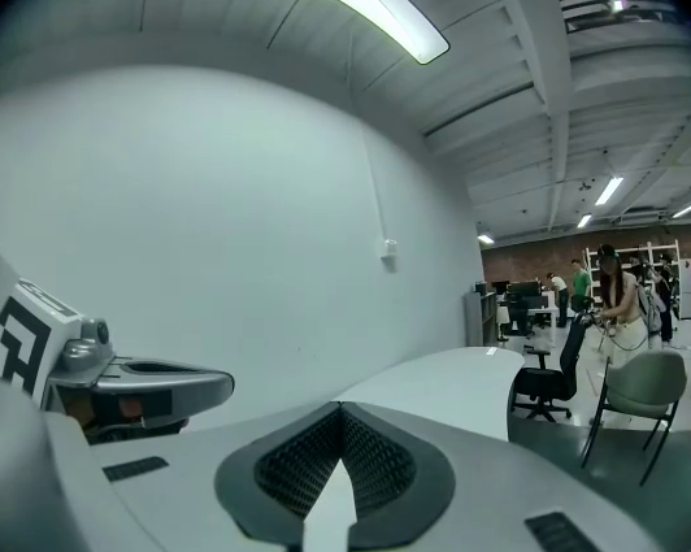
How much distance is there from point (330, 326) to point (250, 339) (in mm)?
293

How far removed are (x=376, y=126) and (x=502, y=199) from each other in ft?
10.03

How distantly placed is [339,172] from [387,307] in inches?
26.26

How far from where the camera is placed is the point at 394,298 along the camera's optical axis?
0.96 meters

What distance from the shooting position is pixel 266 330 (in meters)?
0.56

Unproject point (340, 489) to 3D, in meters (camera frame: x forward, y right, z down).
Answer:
(0.251, -0.007, 0.409)

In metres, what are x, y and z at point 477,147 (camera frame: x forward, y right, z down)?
(1.802, 1.430, -1.461)

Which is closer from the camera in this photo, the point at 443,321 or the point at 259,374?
the point at 259,374

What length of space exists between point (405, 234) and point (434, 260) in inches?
13.59

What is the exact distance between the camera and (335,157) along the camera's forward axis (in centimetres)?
87.1

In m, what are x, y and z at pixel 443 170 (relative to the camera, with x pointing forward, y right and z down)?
(1.777, 0.961, -1.067)

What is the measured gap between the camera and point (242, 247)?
56.2 cm

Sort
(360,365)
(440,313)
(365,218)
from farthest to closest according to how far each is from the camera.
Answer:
(440,313) > (365,218) > (360,365)

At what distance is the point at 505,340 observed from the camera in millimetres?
1738

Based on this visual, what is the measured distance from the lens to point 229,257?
534 mm

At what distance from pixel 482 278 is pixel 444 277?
113.5cm

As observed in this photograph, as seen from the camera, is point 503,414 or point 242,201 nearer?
point 503,414

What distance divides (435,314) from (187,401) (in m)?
1.33

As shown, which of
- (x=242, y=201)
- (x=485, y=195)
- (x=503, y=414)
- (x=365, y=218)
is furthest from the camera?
(x=485, y=195)

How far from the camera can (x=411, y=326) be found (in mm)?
1024

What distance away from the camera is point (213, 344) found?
0.46m

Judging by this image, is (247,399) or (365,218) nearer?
(247,399)

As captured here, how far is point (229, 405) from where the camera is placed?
44.0 cm
